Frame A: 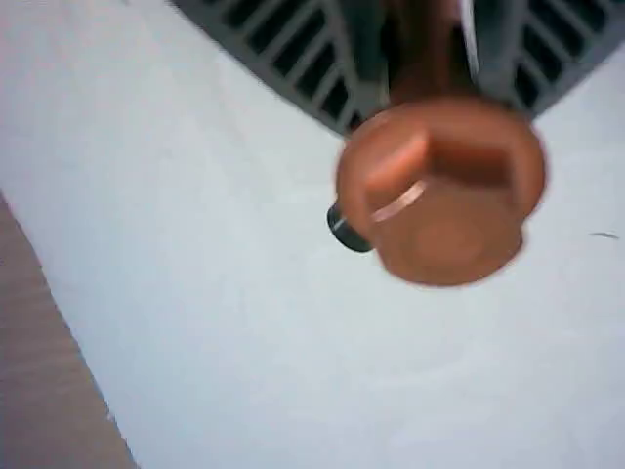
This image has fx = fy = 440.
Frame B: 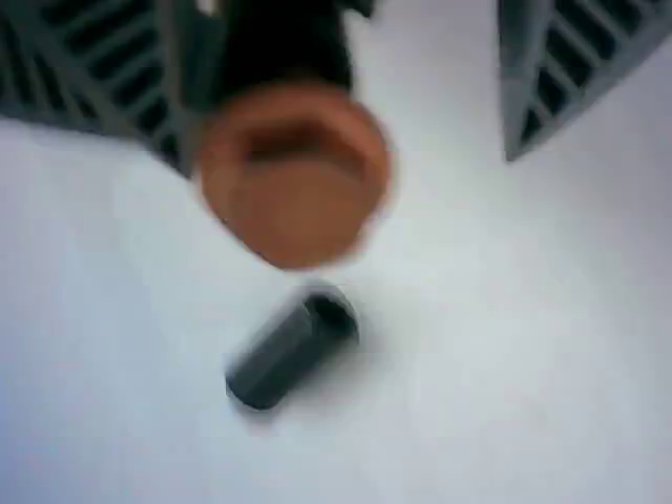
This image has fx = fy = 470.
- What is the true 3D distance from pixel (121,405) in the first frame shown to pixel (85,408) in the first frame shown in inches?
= 0.7
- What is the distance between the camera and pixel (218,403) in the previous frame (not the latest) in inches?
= 9.0
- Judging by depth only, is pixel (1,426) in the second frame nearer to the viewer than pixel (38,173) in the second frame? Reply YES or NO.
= YES
